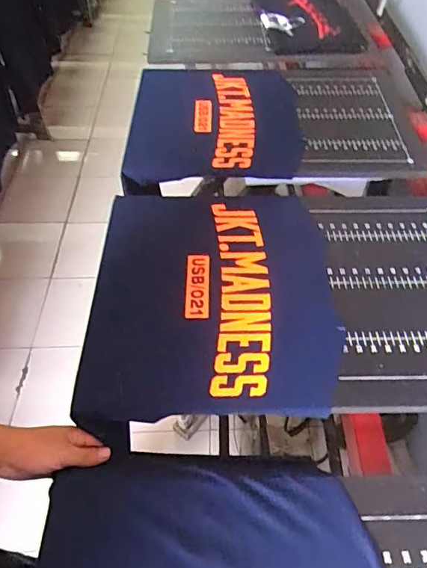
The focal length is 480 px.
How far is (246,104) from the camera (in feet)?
3.501

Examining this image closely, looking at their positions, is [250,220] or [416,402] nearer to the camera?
[416,402]

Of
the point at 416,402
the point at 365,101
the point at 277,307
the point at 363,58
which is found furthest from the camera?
the point at 363,58

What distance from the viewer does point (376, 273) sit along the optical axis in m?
0.746

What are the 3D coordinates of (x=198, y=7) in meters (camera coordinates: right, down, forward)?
(-0.048, -0.893, 1.499)

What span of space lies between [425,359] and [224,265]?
1.070 feet

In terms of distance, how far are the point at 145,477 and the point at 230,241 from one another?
38.8 cm

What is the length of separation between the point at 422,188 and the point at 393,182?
57mm

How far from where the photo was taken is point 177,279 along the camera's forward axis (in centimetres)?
75.2

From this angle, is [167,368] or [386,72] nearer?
[167,368]

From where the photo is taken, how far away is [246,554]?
0.499 m

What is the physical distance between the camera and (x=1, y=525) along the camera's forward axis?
84.1cm

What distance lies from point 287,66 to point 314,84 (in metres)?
0.204

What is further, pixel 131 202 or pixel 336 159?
pixel 336 159

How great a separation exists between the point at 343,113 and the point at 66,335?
1526mm

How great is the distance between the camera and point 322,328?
68.1cm

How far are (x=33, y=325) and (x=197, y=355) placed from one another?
161.8 cm

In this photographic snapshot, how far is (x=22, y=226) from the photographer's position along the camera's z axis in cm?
240.4

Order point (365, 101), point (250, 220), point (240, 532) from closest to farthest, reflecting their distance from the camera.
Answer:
1. point (240, 532)
2. point (250, 220)
3. point (365, 101)

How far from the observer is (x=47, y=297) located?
2.107 meters

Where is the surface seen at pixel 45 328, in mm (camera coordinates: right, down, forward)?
(-714, 187, 2089)

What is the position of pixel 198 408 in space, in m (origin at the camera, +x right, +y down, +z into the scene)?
(-0.019, 0.160, 0.627)

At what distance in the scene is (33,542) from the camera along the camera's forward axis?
0.852 m
